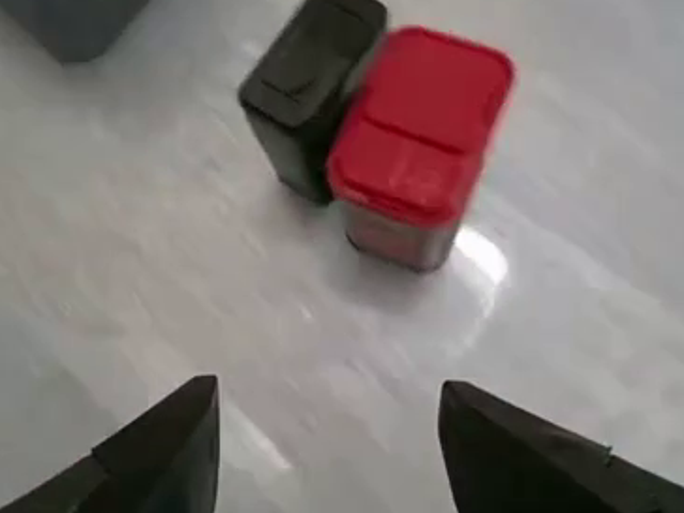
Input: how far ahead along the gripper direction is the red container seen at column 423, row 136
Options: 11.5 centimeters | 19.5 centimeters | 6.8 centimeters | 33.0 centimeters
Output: 11.5 centimeters
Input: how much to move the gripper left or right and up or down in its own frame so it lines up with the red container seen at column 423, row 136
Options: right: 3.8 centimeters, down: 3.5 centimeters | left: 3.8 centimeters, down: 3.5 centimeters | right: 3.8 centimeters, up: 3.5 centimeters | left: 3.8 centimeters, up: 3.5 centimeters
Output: right: 3.8 centimeters, up: 3.5 centimeters
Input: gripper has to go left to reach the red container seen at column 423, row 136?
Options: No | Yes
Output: No
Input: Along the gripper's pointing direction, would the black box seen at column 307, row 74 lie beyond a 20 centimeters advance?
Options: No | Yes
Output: No
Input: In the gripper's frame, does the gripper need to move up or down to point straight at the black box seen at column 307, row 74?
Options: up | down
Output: up
